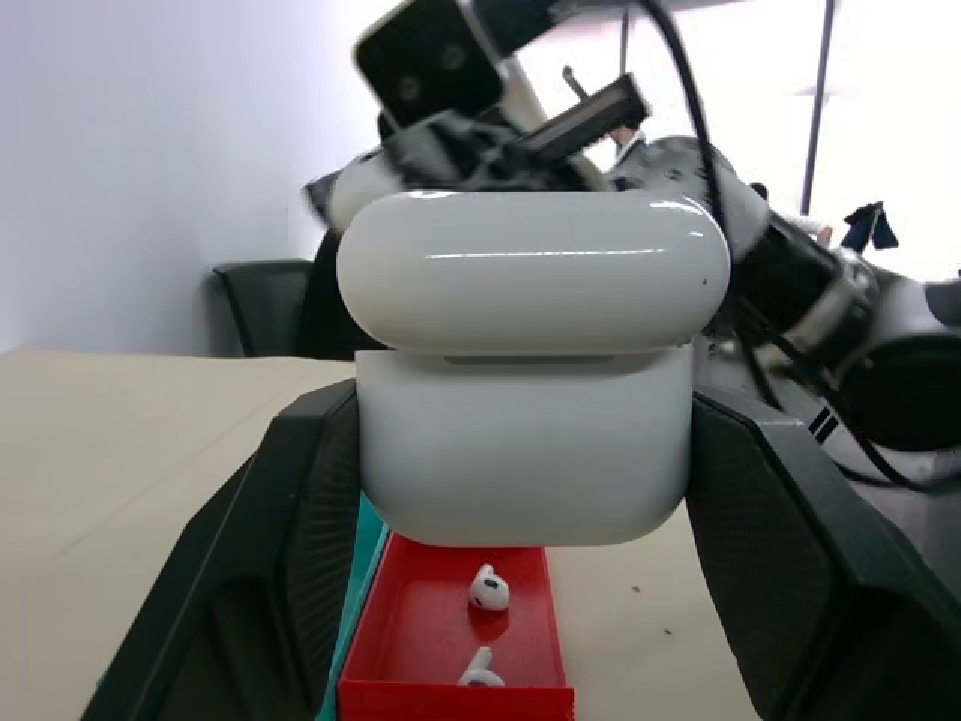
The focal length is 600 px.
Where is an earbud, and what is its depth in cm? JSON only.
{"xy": [488, 594], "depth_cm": 27.9}
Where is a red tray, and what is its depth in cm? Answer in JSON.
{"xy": [418, 637], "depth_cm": 26.9}
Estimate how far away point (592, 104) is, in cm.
16.5
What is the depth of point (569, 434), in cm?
8.4
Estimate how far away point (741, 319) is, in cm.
29.4
